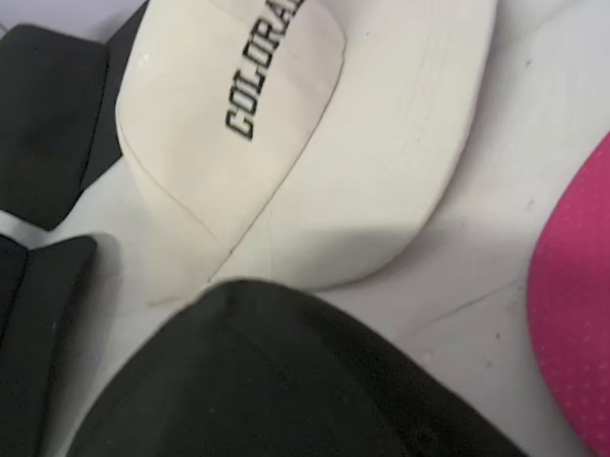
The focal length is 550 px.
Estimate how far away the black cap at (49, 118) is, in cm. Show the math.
True size: about 15.7 cm
Edge pixels: (32, 223), (63, 35)
Apparent size = sqrt((63 - 32)^2 + (223 - 35)^2) = 191 px
Distance = focal length * true size / apparent size = 550 * 15.7 / 191 = 45.2 cm
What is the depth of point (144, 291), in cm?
33.3
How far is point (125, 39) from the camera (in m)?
0.493
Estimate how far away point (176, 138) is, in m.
0.274
